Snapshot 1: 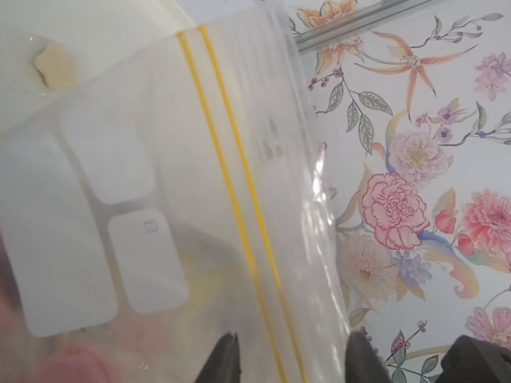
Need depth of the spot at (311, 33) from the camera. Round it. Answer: 33 in
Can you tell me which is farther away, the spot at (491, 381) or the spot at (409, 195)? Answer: the spot at (409, 195)
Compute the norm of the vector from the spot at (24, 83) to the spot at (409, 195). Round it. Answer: 27 in
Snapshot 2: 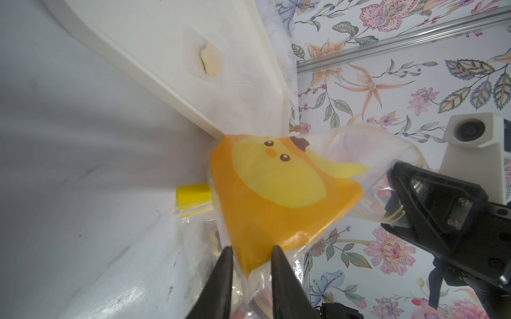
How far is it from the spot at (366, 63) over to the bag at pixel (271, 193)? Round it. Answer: 32 in
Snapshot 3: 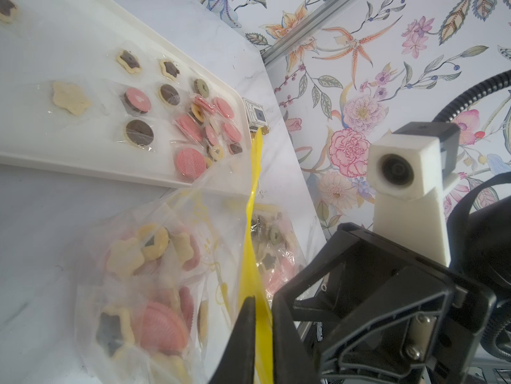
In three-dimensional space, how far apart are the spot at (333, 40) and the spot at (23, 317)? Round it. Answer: 34 in
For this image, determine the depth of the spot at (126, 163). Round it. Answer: 10 in
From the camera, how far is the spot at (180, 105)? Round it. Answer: 13 in
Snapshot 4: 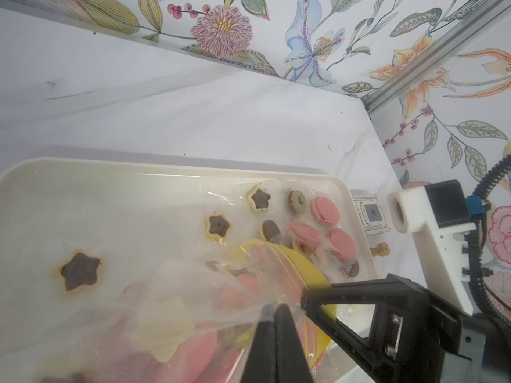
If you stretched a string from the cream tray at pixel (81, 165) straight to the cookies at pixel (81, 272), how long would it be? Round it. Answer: 3 in
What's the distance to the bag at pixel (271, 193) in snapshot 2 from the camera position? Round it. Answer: 4 in
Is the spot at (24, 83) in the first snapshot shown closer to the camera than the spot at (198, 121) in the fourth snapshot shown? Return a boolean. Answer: true
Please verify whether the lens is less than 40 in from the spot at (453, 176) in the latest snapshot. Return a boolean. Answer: true
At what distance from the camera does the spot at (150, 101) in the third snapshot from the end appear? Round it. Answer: 5 in
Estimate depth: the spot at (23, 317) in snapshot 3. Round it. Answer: 6 in
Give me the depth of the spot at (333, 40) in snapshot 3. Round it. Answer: 27 in
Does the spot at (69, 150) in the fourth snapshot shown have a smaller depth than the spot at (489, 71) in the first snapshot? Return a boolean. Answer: true
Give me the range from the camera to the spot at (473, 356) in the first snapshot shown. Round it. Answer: 6 in
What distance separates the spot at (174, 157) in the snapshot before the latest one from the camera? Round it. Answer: 12 in
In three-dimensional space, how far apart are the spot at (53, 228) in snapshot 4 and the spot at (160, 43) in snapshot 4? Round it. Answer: 11 in
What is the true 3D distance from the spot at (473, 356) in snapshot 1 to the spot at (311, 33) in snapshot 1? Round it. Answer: 32 in
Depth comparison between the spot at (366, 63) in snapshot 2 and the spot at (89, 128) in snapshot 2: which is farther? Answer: the spot at (366, 63) in snapshot 2
